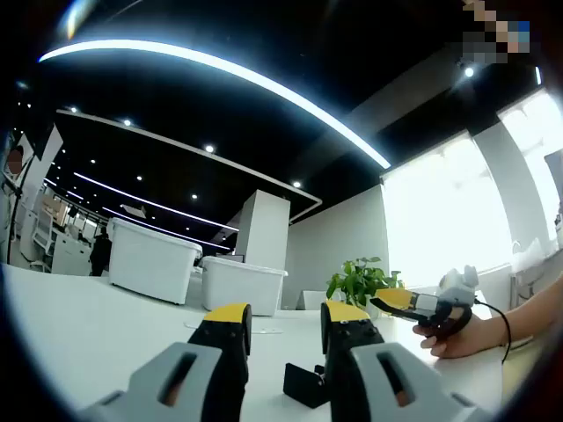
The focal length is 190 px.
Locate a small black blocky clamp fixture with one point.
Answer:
(304, 385)

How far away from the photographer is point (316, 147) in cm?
267.8

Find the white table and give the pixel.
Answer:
[96,330]

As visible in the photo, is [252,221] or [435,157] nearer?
[435,157]

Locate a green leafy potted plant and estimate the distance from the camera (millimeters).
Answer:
(360, 280), 791 millimeters

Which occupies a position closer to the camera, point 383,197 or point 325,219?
point 383,197

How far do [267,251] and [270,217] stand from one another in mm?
631

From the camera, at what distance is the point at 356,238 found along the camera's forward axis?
9.586 ft

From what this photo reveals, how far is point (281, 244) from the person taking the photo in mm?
3291

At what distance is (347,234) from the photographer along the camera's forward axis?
3.145 metres

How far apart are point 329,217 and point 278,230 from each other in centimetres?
109.7

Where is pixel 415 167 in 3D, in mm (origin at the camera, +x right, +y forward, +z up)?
(1952, 2265, 717)

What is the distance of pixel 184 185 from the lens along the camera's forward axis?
3.685 metres

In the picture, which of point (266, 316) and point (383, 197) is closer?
point (266, 316)

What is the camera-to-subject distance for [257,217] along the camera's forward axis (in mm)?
3170

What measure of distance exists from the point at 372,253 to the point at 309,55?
9.113 ft

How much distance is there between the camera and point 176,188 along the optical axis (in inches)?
148.71

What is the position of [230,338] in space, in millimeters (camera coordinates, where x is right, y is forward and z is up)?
(-26, 67, -55)

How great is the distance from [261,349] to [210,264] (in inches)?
19.32

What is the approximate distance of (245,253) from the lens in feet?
9.429
